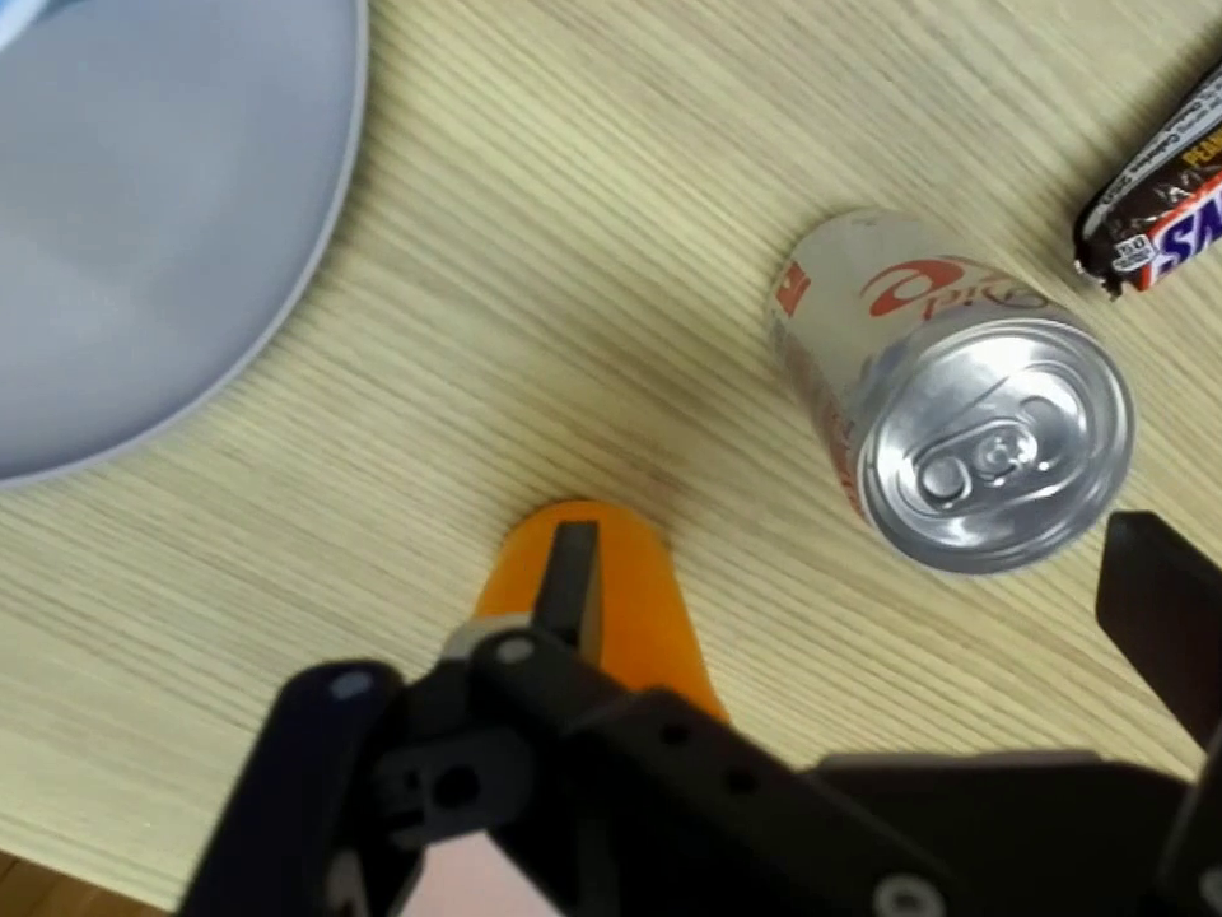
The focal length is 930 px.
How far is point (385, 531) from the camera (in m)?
0.294
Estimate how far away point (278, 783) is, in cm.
9.3
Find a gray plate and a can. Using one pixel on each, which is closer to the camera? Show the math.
Gray plate: at (99, 192), depth ≈ 24.5 cm
Can: at (959, 383), depth ≈ 16.9 cm
Compare the depths: 16.9 < 24.5
Closer: can
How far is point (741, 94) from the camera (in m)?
0.246
